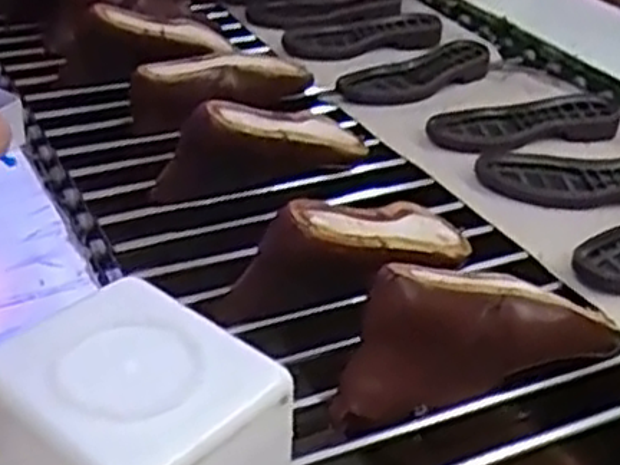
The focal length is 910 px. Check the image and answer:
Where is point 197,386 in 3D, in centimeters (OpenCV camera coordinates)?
(-6.4, 8.7, 51.5)

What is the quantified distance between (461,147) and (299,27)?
515 millimetres

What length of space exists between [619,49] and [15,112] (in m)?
0.955

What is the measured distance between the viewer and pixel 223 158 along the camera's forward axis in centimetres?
108.6

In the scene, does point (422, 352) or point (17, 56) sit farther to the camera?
point (17, 56)

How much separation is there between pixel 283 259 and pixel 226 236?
0.679 ft

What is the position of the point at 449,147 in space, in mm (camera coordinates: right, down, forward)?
(191, -117, 1257)

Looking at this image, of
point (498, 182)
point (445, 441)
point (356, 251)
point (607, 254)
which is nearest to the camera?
point (445, 441)

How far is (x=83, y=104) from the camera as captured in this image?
1304mm

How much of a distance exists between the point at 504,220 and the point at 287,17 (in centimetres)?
75.3

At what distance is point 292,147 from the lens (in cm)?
110.5

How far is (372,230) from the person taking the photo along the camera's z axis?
0.884 m

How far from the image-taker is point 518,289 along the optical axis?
32.73 inches

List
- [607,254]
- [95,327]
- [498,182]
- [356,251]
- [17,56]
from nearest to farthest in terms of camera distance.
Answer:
[95,327] < [356,251] < [607,254] < [498,182] < [17,56]

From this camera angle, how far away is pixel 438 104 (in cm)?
139.4

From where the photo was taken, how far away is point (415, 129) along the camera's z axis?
130.1cm

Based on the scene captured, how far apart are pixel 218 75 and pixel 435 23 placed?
0.478 metres

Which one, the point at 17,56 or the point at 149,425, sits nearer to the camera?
the point at 149,425

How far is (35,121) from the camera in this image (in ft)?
4.168

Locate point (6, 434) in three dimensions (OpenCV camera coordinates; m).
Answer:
(-0.166, 0.110, 0.496)

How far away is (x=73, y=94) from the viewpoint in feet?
4.345

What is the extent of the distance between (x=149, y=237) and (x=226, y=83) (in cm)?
35.8

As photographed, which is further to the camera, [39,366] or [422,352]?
[422,352]
